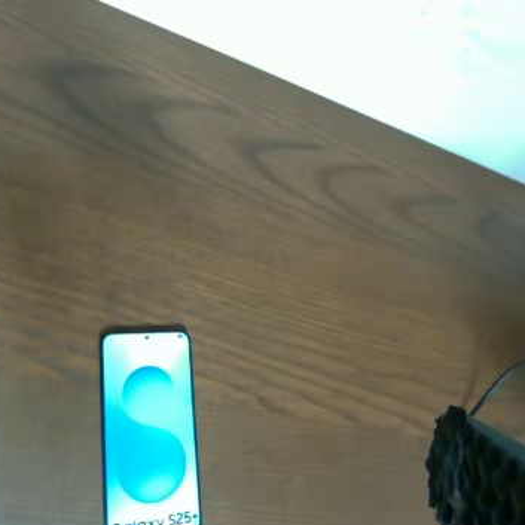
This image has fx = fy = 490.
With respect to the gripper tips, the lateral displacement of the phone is 4 cm to the left.
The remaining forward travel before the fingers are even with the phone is 21 cm.
